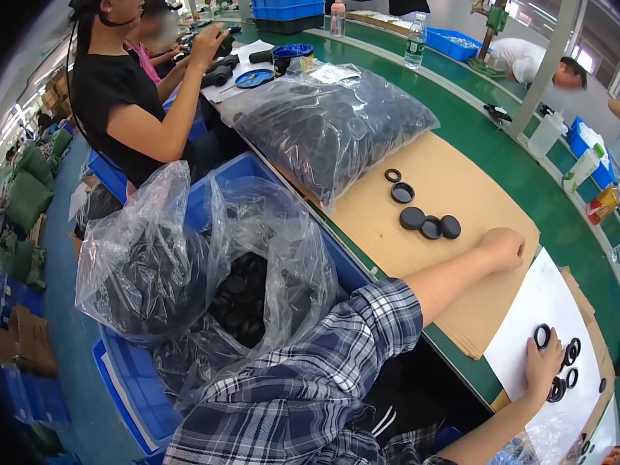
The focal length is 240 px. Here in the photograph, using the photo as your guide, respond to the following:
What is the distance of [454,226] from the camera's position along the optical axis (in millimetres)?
347

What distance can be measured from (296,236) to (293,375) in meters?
0.239

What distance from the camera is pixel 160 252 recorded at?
372 millimetres

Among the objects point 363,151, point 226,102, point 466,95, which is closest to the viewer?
point 363,151

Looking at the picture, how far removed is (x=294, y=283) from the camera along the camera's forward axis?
40.7 cm

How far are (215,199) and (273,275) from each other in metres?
0.187

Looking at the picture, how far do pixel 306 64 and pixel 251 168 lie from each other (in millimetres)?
337

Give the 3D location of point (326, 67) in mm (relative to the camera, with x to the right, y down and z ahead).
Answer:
(26, -320, 382)

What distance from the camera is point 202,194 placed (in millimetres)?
483

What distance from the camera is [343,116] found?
1.085 feet

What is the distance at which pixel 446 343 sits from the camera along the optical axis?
0.277m

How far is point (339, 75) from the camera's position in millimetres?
358

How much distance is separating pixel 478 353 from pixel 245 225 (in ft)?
1.696

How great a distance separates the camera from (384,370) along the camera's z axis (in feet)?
1.332

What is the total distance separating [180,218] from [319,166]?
254mm

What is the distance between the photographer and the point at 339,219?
38.1cm

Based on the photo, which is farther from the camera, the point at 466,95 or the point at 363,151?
the point at 466,95

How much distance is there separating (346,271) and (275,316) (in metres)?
0.160

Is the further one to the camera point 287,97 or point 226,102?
point 226,102

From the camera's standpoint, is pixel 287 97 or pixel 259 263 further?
pixel 259 263

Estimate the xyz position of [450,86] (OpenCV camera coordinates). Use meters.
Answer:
(0.472, -0.514, 0.603)

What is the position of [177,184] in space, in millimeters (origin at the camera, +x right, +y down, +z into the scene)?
(-262, -94, 408)

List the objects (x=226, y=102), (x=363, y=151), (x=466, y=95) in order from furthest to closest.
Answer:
(x=466, y=95) > (x=226, y=102) > (x=363, y=151)
